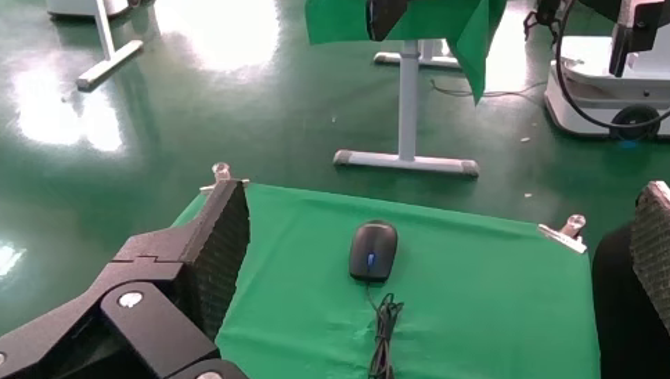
1. What distance is the mouse at (374, 249) from the camera at, in feet?
Approximately 2.7 feet.
2. Distance of point (345, 111) from the lens, in feet?
Somewhere near 9.7 feet.
3. How far off is point (320, 4) from whoever took this picture, in feet?
Roughly 6.4 feet.
4. Pick the farther one: point (494, 133) or point (368, 306).
Point (494, 133) is deeper.
